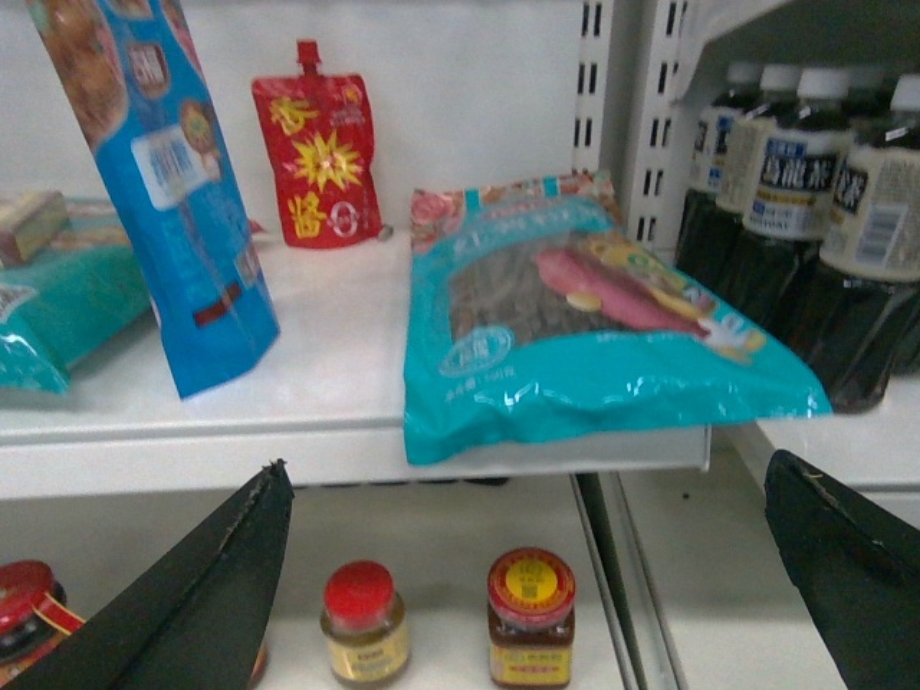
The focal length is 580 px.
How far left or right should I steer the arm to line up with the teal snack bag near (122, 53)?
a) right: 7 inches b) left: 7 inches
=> b)
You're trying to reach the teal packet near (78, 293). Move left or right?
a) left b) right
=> a)
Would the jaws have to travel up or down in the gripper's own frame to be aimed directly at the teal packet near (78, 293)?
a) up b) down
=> b)
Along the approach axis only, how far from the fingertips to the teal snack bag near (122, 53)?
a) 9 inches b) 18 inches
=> a)
